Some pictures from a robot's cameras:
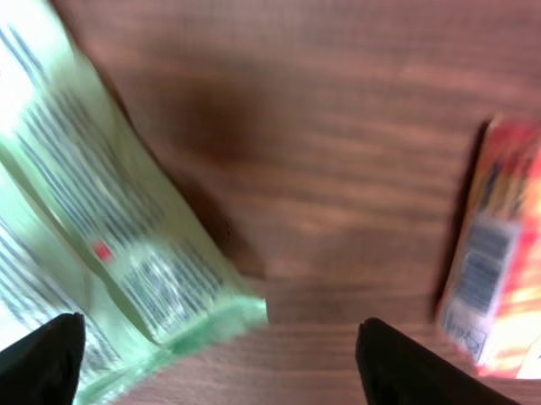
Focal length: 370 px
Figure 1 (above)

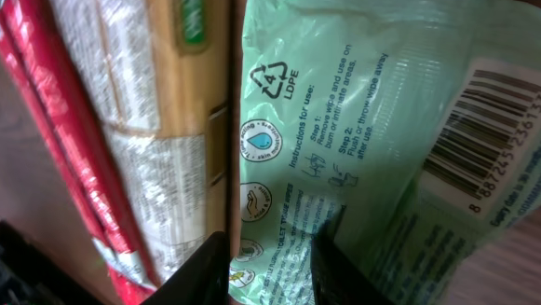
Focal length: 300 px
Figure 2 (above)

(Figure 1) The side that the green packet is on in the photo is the left.
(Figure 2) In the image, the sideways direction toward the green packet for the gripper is right.
